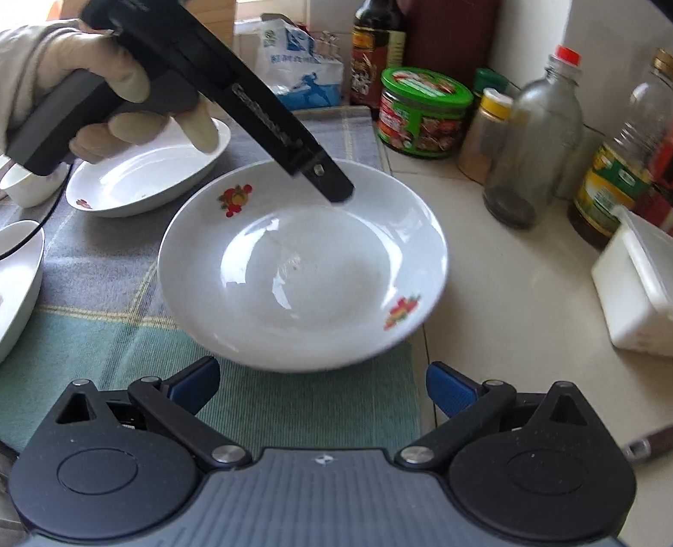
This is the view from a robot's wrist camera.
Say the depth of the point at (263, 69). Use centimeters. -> The depth is 36.5 centimeters.
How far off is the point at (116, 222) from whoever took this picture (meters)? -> Roughly 0.238 meters.
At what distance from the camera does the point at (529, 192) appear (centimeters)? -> The depth is 23.4 centimeters.
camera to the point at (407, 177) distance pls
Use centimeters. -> It's roughly 29.9 centimeters from the lens.
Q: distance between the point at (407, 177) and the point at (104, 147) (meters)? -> Best guess: 0.257 meters.
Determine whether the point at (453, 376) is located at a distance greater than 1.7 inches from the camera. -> yes
